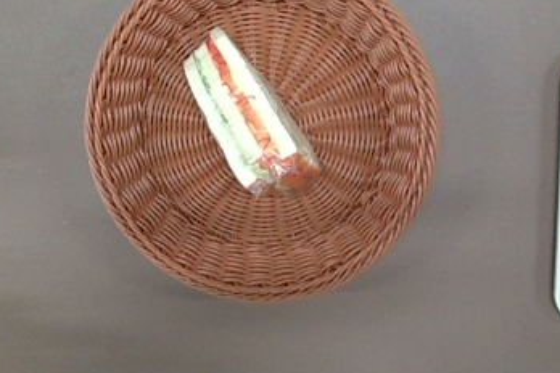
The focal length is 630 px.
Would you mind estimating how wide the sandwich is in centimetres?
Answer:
5.5
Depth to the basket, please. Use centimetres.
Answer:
56.4
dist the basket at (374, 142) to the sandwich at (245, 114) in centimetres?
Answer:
14.3
